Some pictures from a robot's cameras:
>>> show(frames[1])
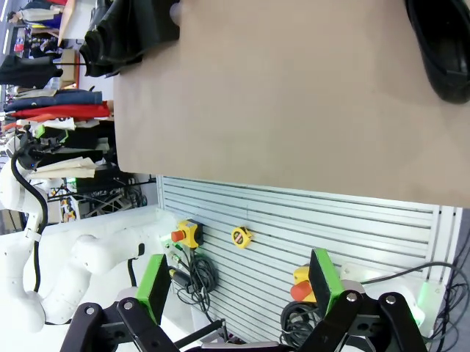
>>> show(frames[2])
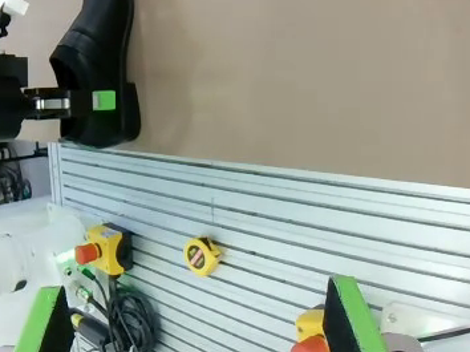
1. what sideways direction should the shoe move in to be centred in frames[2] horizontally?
right
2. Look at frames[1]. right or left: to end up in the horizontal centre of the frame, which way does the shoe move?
left
